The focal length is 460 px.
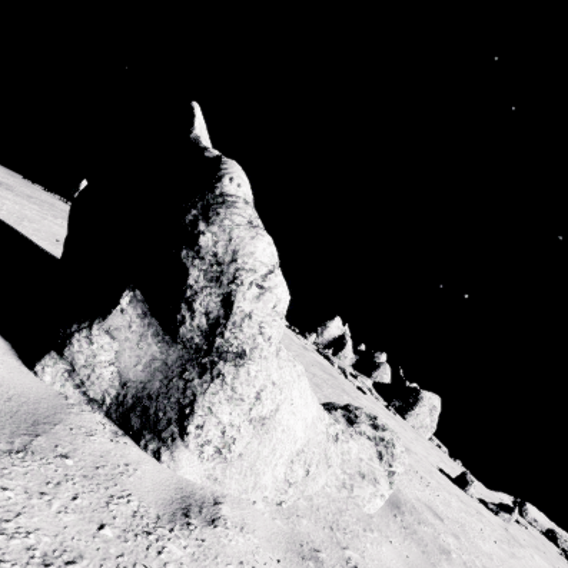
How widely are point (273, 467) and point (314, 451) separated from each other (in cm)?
80

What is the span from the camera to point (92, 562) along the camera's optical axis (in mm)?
1849

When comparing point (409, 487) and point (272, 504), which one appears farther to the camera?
point (409, 487)

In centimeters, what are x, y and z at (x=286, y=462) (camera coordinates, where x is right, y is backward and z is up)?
(2, -382, -156)

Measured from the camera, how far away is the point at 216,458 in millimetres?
3233

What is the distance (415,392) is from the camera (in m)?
27.9

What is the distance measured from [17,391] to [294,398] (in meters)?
2.16

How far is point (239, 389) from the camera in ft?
10.8

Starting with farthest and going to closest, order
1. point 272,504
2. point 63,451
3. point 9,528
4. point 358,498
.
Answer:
1. point 358,498
2. point 272,504
3. point 63,451
4. point 9,528

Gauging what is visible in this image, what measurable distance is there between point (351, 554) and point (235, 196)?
3.05 m

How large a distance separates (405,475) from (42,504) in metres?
7.22

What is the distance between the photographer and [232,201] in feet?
11.9

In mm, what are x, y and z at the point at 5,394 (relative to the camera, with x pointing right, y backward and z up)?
(-1762, -2675, -698)

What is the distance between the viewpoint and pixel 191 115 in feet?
14.8

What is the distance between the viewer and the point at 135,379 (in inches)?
128

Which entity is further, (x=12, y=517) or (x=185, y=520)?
(x=185, y=520)

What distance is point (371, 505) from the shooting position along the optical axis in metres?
4.89

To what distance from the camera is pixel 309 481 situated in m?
4.29

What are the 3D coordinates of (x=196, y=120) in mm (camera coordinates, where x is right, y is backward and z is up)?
(-833, -4423, 1481)

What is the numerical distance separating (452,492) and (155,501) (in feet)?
29.5

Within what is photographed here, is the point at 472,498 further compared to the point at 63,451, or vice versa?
the point at 472,498

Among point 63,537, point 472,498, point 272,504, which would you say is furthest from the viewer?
point 472,498

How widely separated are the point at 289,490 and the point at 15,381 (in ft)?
7.80
